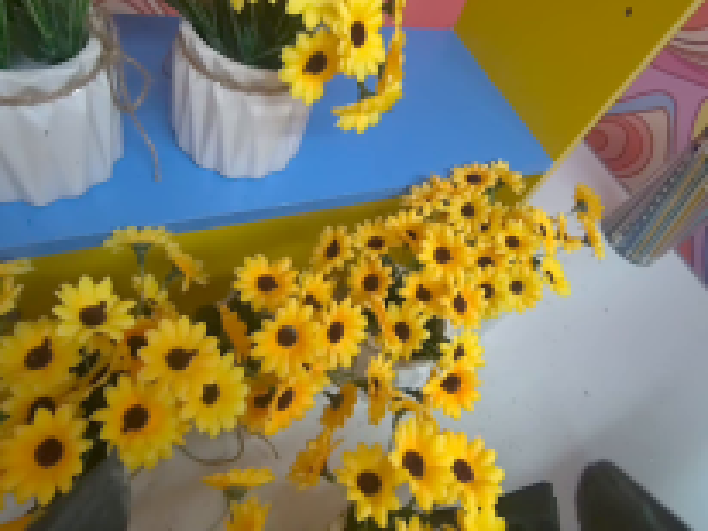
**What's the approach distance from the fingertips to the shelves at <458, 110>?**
0.380 meters

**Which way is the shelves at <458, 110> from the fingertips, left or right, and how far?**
0.105 meters right

